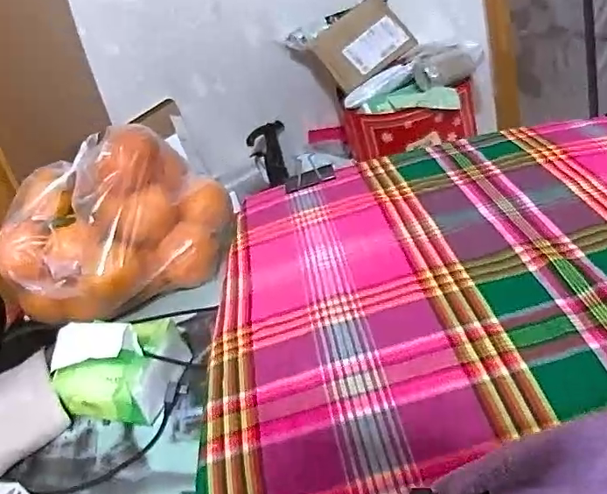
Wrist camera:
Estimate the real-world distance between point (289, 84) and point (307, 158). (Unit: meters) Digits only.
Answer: 0.190
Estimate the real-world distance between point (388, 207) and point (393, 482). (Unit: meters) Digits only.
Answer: 0.251
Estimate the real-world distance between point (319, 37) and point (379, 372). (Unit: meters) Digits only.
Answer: 1.009
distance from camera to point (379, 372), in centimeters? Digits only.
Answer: 28.1
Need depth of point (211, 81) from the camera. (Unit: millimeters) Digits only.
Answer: 1274
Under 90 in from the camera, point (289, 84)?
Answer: yes
